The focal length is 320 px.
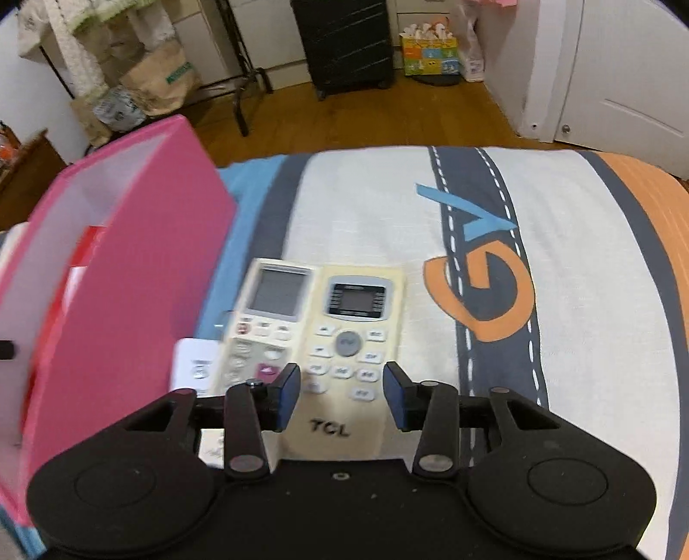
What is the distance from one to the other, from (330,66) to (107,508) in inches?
56.49

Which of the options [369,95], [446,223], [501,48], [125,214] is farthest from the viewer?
[369,95]

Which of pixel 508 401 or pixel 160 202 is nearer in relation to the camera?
pixel 508 401

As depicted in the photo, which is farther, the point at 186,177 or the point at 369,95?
the point at 369,95

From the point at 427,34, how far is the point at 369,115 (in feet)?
1.782

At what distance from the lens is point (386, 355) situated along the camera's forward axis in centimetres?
18.0

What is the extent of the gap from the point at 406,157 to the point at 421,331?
0.626ft

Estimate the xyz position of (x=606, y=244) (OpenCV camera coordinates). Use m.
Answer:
(0.221, -0.047, 0.194)

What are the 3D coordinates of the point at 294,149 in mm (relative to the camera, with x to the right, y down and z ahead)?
(-159, -534, 1035)

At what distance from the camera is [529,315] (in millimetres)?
181

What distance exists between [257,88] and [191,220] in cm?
149.0

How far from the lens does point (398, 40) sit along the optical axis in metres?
1.078

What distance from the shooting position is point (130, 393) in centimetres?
15.5

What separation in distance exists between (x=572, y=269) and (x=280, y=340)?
214 mm

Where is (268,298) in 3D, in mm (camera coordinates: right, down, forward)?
(-47, -1, 208)

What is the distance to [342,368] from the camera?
0.181 m

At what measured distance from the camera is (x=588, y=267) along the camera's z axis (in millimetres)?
189

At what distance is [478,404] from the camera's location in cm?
8.6

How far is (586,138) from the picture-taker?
32.75 inches

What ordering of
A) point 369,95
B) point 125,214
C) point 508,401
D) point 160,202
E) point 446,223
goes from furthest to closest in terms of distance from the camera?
point 369,95 → point 446,223 → point 160,202 → point 125,214 → point 508,401

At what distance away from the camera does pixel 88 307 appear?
0.128 meters

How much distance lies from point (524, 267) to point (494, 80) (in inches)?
52.54

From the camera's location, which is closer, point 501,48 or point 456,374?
point 456,374
